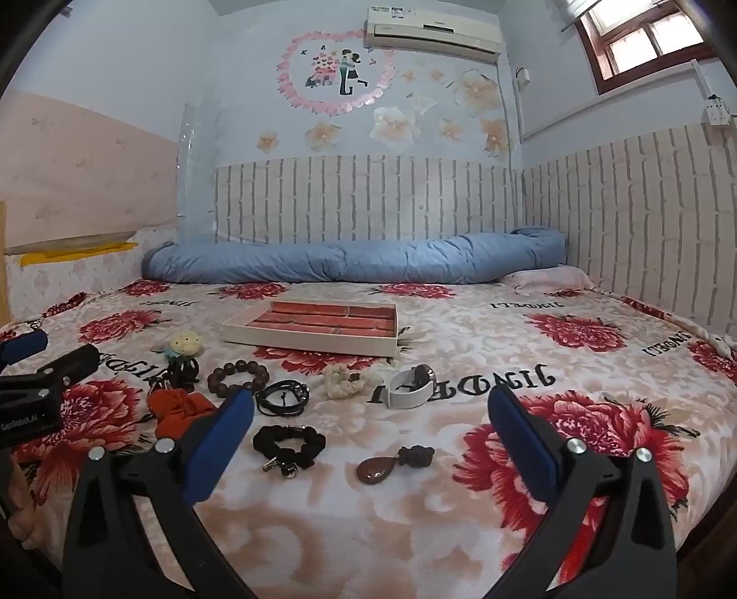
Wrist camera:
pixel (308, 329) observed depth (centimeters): 59
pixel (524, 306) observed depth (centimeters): 78
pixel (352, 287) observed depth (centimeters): 101
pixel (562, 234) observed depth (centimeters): 107
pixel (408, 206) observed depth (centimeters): 148
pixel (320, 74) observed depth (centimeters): 126
